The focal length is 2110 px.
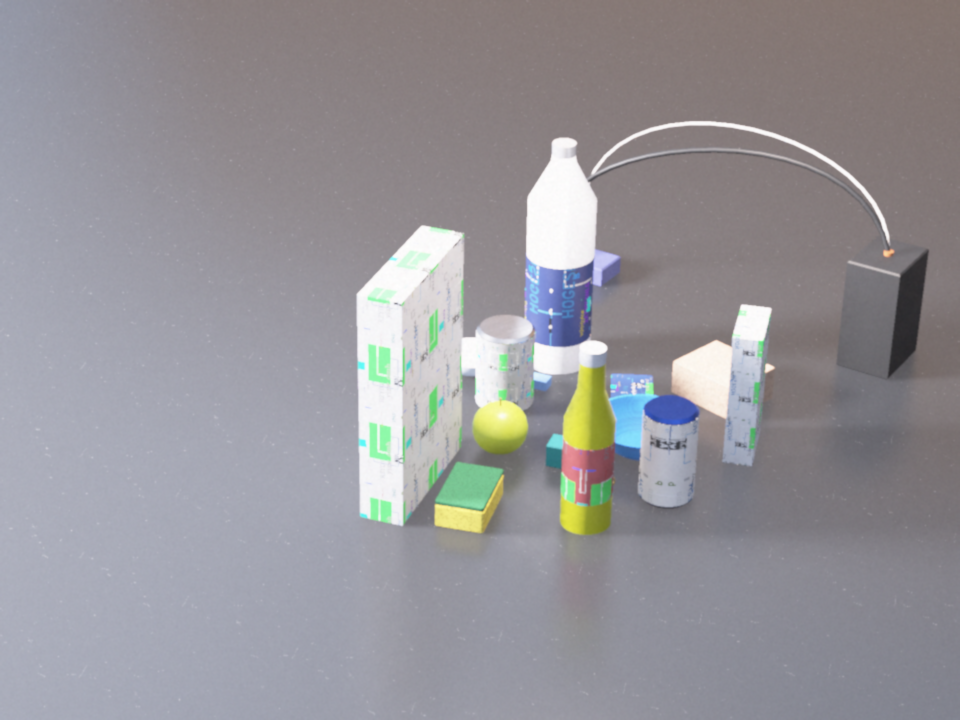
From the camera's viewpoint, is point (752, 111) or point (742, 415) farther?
point (752, 111)

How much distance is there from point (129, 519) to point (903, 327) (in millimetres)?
1041

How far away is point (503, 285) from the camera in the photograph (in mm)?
3006

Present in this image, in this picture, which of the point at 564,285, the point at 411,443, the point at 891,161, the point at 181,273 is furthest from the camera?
the point at 891,161

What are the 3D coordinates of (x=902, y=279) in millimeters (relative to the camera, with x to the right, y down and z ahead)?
(544, -104, 2716)

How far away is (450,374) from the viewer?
252.3cm

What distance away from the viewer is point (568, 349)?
108.87 inches

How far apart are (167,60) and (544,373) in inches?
51.17

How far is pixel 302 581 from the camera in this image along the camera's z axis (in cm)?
235.7

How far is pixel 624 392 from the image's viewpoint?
8.987 ft

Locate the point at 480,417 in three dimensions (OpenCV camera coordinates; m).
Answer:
(0.001, 0.070, 2.576)

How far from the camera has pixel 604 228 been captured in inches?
125.09

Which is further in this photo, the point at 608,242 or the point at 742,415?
the point at 608,242

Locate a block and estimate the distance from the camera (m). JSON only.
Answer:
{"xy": [541, 381], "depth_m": 2.737}

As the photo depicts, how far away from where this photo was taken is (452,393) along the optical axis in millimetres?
2544

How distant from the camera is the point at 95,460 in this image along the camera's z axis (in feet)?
8.451

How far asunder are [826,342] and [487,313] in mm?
467

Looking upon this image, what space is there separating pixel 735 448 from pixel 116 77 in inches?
62.27
